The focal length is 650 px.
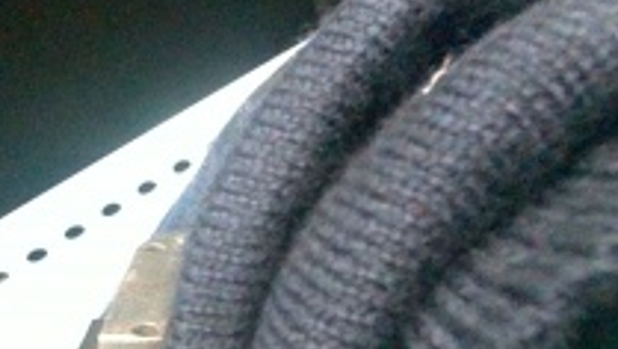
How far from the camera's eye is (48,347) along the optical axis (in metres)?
0.224

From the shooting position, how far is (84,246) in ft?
0.721

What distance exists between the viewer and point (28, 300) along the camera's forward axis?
215 millimetres

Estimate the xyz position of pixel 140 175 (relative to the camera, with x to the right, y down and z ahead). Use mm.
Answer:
(-59, 1, 222)

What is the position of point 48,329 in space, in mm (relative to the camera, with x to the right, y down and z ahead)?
(-95, 56, 222)

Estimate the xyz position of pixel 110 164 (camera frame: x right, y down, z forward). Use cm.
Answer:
(-6.8, -0.4, 21.7)

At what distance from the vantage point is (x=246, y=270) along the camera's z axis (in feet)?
0.214

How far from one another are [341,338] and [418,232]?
0.039 feet

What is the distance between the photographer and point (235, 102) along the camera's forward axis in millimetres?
236

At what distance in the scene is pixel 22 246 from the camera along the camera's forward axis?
20.6cm

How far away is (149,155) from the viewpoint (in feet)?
0.724

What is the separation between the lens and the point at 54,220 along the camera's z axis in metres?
0.209

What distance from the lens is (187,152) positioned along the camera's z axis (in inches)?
9.04
